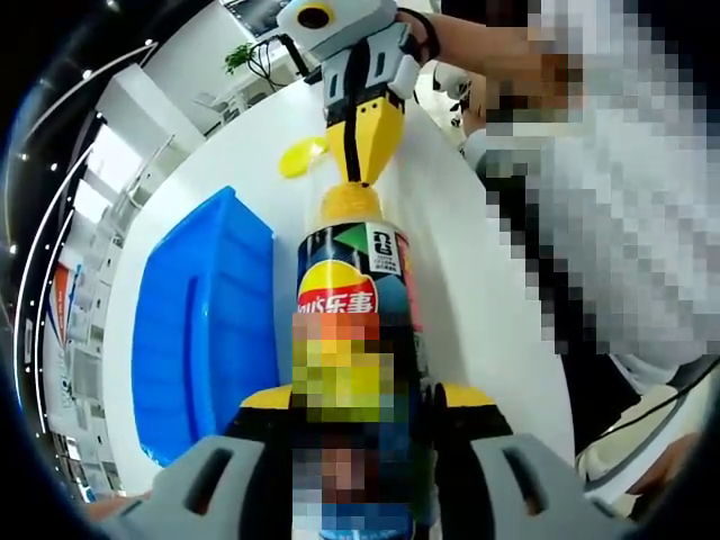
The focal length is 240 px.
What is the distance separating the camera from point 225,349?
11.9 centimetres

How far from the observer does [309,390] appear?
0.08m

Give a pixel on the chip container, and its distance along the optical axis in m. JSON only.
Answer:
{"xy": [358, 338], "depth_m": 0.089}

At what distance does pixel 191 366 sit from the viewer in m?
0.20

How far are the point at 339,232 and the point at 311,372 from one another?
63 mm

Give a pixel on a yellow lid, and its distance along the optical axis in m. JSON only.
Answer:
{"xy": [302, 158], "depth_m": 0.259}

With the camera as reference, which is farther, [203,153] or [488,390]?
[203,153]

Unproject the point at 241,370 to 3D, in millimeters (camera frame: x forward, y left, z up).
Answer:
(126, 80, -61)

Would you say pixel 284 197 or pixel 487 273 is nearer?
pixel 487 273

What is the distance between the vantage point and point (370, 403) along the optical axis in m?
0.08

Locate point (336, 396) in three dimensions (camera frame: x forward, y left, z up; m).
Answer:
(0.079, 0.011, -0.045)

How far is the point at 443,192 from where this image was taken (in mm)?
181

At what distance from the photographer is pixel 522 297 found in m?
0.13

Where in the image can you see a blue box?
(203, 326)

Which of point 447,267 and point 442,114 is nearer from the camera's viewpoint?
point 447,267

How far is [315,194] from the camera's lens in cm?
23.0

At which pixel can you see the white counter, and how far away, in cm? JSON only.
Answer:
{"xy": [473, 281], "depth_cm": 14.8}

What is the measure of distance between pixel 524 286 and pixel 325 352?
132 mm

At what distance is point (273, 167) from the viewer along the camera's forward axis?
11.21 inches

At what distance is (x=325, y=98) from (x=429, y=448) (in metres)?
0.24

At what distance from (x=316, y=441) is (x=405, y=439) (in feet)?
0.11
